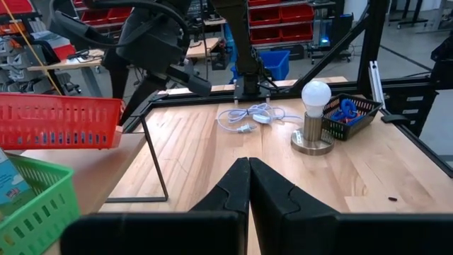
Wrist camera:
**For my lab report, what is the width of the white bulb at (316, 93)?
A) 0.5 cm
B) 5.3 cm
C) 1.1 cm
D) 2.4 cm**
B) 5.3 cm

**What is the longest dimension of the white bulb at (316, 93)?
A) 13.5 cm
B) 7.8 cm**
B) 7.8 cm

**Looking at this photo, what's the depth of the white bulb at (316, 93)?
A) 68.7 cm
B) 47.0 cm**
B) 47.0 cm

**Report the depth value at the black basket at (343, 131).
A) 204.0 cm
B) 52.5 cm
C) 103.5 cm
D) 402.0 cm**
B) 52.5 cm

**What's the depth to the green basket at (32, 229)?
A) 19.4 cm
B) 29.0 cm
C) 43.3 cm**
A) 19.4 cm

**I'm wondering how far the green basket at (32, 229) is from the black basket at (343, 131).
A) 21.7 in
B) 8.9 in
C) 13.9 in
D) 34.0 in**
A) 21.7 in

